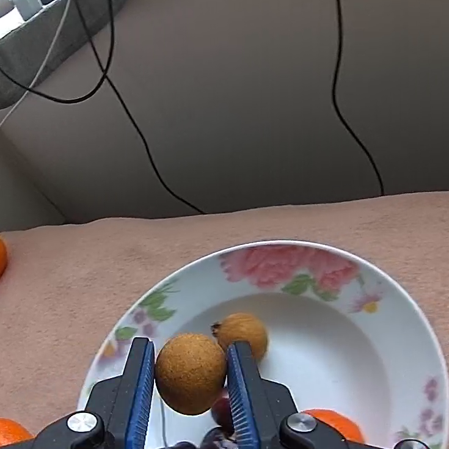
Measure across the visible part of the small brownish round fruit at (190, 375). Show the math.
Real span ≈ 2.7 cm
Opposite edges: (190, 333), (190, 415)
Span in the image = 415 - 333 = 82 px
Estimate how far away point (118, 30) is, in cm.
31.4
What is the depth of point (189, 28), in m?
0.294
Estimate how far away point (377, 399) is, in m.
0.140
